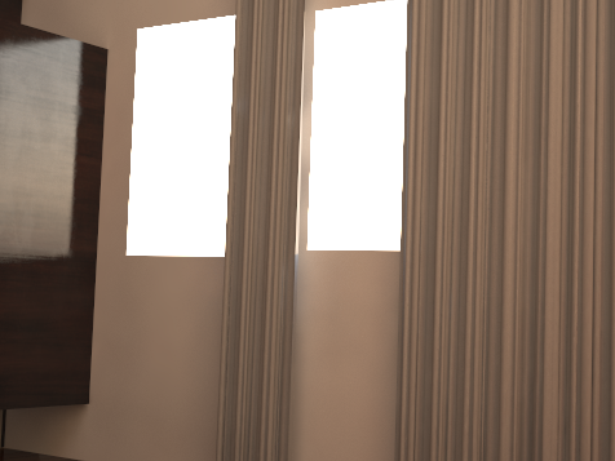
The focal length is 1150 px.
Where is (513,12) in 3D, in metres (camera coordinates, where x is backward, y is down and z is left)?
(-4.44, -0.84, -0.79)

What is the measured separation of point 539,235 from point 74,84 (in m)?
2.45

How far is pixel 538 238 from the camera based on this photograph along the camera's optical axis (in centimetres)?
434

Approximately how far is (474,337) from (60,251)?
6.96ft

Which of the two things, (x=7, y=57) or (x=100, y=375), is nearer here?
(x=7, y=57)

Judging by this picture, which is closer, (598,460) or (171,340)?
(598,460)

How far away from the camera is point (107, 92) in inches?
225

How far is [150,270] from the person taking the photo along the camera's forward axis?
5.48 meters

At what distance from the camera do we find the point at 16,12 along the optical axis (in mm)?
6086

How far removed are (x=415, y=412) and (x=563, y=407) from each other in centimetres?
60

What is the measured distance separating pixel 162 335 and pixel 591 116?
2.27m

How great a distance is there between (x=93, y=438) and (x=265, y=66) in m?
2.01

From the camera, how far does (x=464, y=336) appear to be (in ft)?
14.8

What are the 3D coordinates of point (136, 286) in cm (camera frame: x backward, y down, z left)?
(-552, 27, 83)

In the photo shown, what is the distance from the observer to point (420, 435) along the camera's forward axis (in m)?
4.59

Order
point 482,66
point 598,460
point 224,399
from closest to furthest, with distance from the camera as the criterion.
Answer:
point 598,460 → point 482,66 → point 224,399

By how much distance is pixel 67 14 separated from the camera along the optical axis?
5922mm

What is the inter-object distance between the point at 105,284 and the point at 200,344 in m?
0.67

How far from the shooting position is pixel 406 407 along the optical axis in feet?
15.1

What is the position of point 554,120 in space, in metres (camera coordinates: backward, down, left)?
(-4.32, -0.41, -0.92)

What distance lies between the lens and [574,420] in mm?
4216

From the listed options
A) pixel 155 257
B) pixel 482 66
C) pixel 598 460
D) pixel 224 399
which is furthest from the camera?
pixel 155 257

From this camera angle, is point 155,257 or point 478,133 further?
point 155,257
